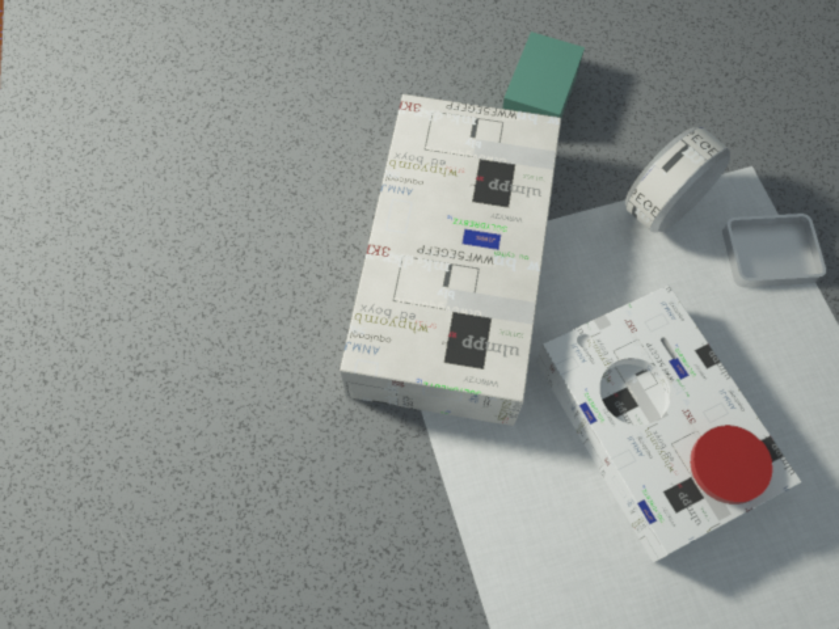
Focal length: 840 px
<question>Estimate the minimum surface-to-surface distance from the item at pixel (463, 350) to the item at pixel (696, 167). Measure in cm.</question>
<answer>6 cm.</answer>
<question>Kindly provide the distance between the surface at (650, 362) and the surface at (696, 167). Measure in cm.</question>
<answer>15 cm.</answer>
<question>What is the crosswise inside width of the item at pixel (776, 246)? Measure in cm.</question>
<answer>5 cm.</answer>
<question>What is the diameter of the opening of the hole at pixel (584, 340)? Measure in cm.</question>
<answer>1 cm.</answer>
